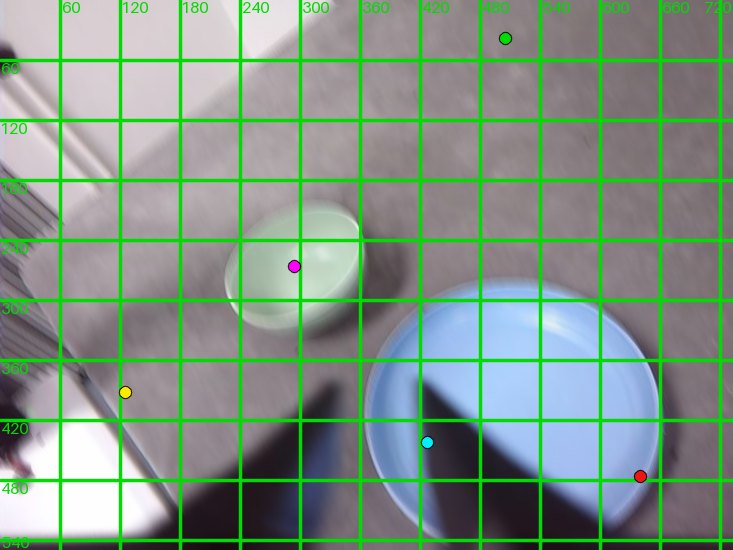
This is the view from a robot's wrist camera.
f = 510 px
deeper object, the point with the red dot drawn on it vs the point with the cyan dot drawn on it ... The point with the red dot drawn on it
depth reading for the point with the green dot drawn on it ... 66.3 centimeters
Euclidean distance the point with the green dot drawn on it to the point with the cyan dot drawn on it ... 66.8 centimeters
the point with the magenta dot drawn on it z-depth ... 52.8 centimeters
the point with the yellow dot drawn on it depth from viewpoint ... 50.8 centimeters
